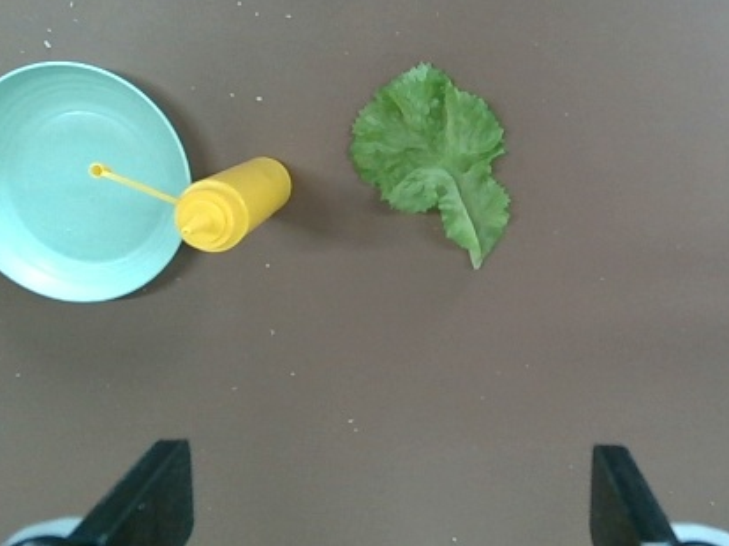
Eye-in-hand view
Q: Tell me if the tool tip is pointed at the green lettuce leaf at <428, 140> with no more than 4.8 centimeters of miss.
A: No
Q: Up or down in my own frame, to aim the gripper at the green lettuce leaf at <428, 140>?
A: Up
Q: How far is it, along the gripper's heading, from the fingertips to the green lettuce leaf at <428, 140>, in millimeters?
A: 404 millimeters
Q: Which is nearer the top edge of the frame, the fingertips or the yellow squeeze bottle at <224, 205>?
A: The yellow squeeze bottle at <224, 205>
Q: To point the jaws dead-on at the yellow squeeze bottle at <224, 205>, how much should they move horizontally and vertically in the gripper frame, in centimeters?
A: Left by 12.4 centimeters, then up by 3.4 centimeters
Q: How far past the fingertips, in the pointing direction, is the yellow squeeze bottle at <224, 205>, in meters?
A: 0.271 meters
